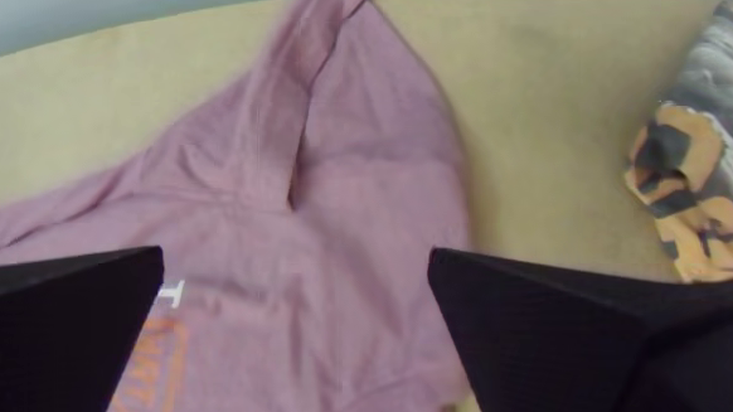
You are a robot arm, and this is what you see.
Prompt: Distance from the point at (401,40) to the point at (598,112)? Use centimetres. Number only.
Response: 12.6

Prompt: Distance from the point at (514,159) to the point at (388,114)? Use centimetres. Number only.
Response: 7.4

Prompt: Distance from the point at (328,287) to the point at (188,411)? Use centimetres. Number only.
Response: 11.0

